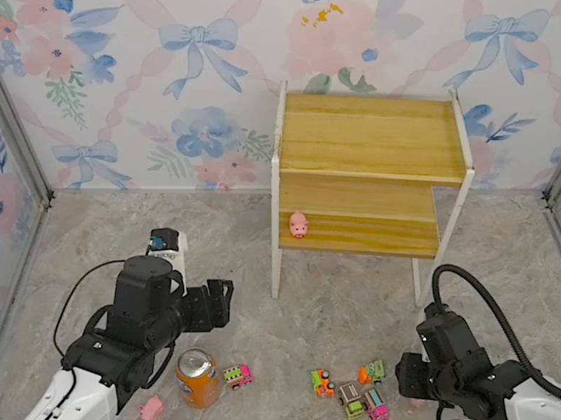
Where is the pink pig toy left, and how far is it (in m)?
(154, 407), 0.891 m
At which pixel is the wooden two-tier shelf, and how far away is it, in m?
(386, 176), 0.797 m
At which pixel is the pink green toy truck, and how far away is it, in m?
(236, 376), 0.917 m
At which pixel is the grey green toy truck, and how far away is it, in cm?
(353, 401), 88.8 cm
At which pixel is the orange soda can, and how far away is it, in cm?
(196, 377), 83.5 cm
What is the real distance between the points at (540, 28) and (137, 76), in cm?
75.3
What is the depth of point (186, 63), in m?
1.018
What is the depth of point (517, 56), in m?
1.006
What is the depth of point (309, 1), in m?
0.933
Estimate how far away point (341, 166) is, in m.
0.810
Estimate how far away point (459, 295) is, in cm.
106.0
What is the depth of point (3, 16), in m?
0.941
